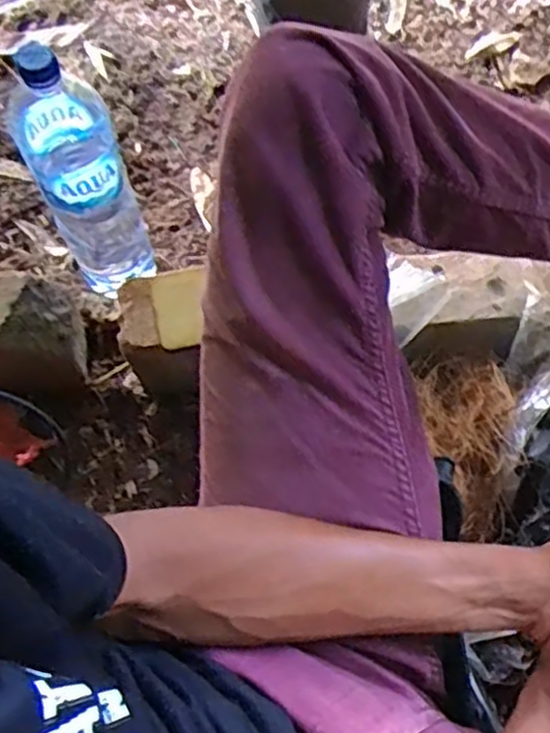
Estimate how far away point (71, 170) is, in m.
0.71
